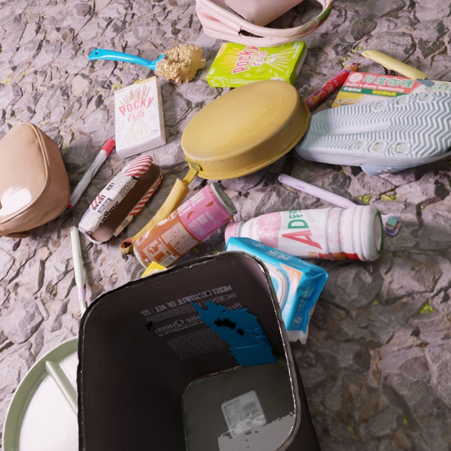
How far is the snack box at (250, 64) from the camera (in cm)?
97.6
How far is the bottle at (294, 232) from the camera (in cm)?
73.8
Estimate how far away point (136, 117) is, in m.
1.002
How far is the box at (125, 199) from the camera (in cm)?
89.7
